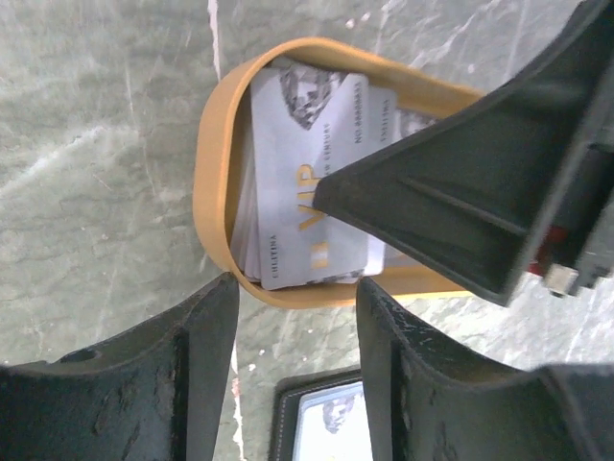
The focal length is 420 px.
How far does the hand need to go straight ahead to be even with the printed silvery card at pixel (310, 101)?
62 mm ahead.
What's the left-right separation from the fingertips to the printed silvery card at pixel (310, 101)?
Maybe 4 mm to the right.
